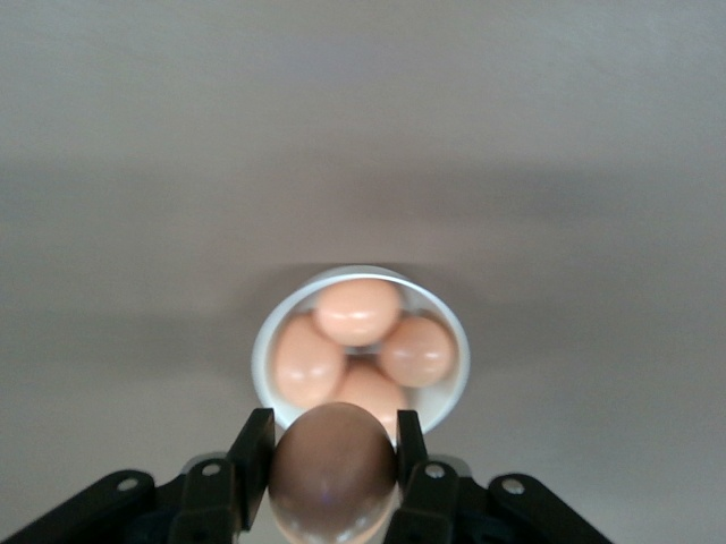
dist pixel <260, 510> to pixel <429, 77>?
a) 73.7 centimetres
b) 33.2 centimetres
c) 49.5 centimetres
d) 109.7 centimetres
b)
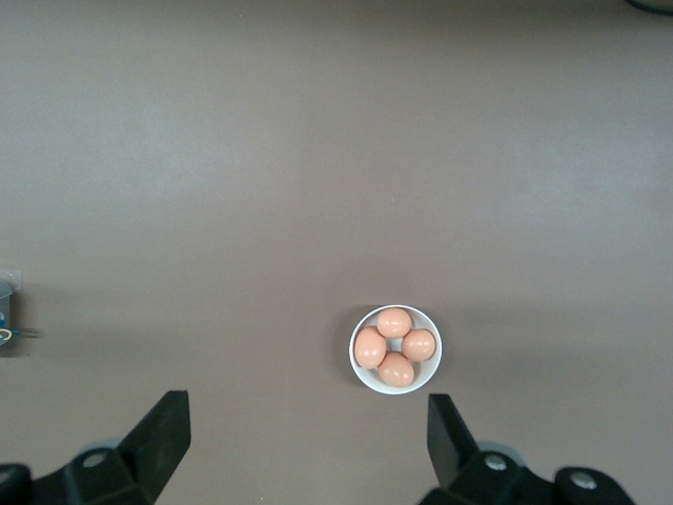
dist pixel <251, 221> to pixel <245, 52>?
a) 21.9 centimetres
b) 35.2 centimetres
a)
